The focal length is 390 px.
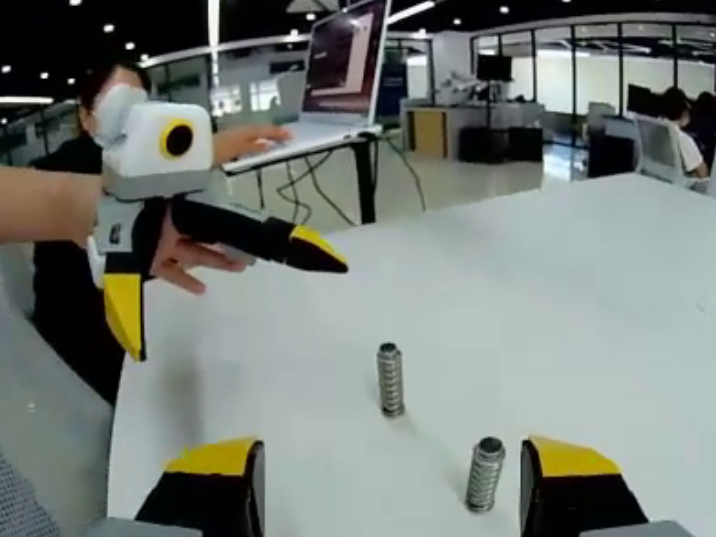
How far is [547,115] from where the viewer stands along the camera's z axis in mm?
4751

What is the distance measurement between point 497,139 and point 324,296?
15.720 feet

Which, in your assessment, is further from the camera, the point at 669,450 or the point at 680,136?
the point at 680,136

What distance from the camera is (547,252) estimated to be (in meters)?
0.47

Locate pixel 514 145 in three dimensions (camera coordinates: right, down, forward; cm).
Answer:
(202.0, -162.7, 458.7)

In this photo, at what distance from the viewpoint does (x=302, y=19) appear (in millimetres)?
4701

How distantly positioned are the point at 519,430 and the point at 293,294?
0.29 m

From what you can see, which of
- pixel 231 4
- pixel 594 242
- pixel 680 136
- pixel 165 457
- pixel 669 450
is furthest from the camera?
pixel 231 4

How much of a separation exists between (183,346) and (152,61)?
5.79 metres

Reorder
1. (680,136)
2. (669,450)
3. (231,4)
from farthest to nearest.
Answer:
1. (231,4)
2. (680,136)
3. (669,450)

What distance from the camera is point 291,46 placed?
482.9cm

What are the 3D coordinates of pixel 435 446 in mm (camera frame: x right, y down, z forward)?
(49, 114, 226)

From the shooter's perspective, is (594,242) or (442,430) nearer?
(442,430)

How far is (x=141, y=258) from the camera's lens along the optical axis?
195 millimetres

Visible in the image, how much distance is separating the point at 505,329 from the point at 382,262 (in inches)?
8.09

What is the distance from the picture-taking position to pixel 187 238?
0.25 metres

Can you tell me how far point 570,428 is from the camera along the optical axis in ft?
0.71

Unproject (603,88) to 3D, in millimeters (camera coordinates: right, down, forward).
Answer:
(3310, -2501, 4091)

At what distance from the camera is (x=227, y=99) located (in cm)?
482.8

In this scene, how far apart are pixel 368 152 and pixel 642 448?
0.78 m

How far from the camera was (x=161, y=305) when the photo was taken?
1.470 ft

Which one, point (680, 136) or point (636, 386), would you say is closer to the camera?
point (636, 386)

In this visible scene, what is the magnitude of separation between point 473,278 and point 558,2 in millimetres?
6052
